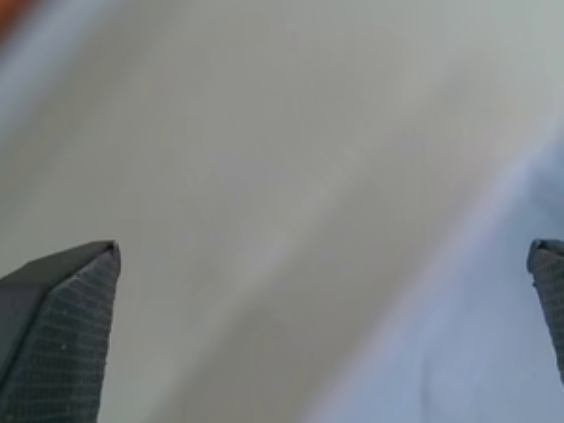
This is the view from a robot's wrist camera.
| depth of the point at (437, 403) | 14.0 cm |
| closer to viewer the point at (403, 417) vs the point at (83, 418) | the point at (83, 418) |
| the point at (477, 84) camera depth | 15.7 cm |
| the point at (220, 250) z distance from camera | 14.0 cm |
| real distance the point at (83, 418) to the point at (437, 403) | 8.2 cm |
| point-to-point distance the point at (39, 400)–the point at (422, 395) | 9.2 cm |
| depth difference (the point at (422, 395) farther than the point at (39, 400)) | 7.1 cm |
